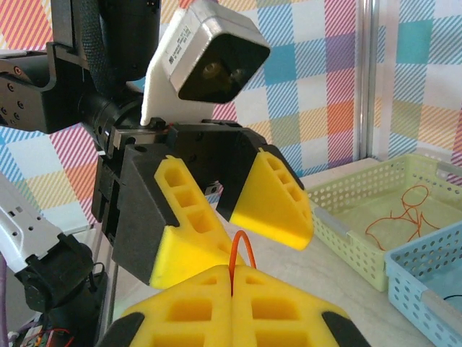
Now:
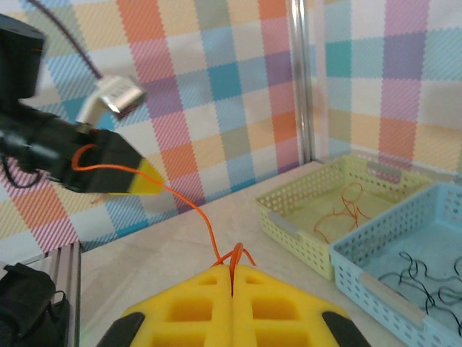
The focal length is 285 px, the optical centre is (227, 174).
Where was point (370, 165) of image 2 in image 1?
[441, 167]
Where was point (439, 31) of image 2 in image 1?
out of view
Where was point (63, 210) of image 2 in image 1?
hidden
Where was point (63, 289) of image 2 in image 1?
[103, 261]
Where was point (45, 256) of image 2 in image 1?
[91, 227]
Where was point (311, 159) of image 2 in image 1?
[367, 155]
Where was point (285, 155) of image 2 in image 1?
[338, 148]
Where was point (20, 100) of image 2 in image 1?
moved
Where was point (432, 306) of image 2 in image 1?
out of view
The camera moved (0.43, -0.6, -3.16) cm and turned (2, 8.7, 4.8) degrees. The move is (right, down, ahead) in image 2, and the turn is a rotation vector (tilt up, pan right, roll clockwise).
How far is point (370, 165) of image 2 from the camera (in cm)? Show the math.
Same point in image 1: (441, 167)
Lens distortion: small
With the camera's turn undone = (441, 167) rotated by (-2, -8.7, -4.8) degrees = (379, 163)
Shift in x = 379 - 370 = 9 px, too small to triangulate
Estimated depth ≈ 64.1 cm
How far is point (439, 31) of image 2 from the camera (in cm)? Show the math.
Same point in image 1: out of view, so can't triangulate
Estimated depth ≈ 50.4 cm
